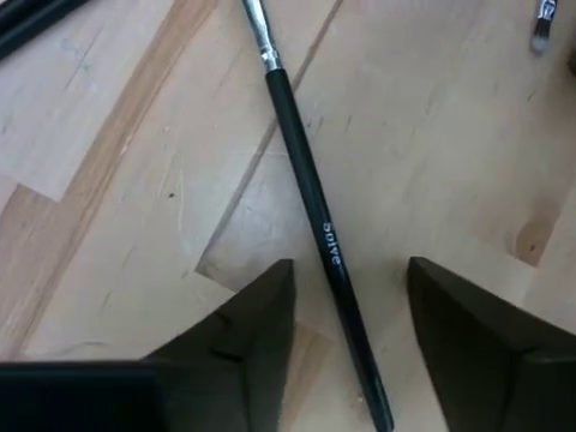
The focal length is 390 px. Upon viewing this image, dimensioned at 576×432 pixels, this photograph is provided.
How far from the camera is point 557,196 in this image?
0.106 metres

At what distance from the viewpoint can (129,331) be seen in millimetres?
111

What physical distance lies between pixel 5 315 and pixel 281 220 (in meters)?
0.080

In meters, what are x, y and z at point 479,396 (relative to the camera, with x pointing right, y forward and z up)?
(0.034, 0.066, -0.032)

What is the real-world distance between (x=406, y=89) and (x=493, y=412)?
85 mm

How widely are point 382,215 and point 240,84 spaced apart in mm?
56

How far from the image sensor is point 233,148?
11.4 cm

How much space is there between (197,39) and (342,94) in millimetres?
46

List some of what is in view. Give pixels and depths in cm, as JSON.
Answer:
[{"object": "thin black paintbrush", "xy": [313, 191], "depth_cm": 10.8}]

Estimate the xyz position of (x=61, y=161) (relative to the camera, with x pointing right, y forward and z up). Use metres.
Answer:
(-0.064, 0.117, 0.016)

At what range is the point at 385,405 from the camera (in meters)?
0.102

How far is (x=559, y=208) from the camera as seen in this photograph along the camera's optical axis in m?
0.105

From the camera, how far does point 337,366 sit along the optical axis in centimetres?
10.6

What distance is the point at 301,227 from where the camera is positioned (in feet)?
0.361

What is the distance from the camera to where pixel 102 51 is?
11.9 cm

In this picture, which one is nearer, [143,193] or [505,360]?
[505,360]
